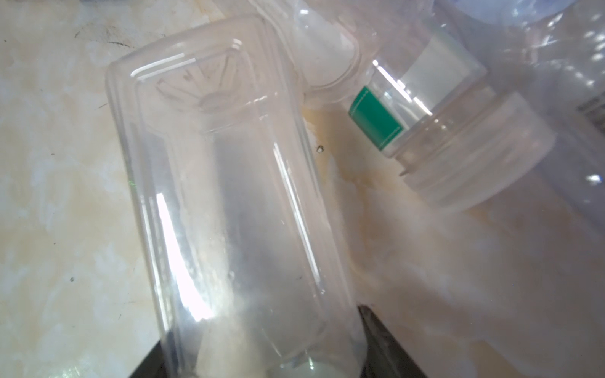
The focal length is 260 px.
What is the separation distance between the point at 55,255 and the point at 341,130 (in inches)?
6.78

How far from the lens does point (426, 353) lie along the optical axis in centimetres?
11.3

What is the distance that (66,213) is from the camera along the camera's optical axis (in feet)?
0.450

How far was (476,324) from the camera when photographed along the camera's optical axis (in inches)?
4.46

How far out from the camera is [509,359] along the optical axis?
0.364 feet

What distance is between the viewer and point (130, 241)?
13.1 centimetres

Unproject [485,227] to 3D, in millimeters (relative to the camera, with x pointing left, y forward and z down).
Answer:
(-76, 118, 15)

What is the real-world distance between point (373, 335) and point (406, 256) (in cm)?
4.5

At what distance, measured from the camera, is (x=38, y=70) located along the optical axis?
0.154 meters

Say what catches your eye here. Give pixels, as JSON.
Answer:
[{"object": "clear bottle", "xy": [237, 195]}]

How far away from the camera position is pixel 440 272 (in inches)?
4.60

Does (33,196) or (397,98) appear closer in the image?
(397,98)

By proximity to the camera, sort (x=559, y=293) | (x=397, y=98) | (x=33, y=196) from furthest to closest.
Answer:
(x=33, y=196)
(x=559, y=293)
(x=397, y=98)

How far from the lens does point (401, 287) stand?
0.385ft

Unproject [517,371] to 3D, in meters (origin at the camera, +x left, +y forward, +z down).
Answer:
(-0.080, 0.110, 0.064)

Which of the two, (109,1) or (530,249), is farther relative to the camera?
(109,1)

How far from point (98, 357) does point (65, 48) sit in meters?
0.182

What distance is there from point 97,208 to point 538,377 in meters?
0.213
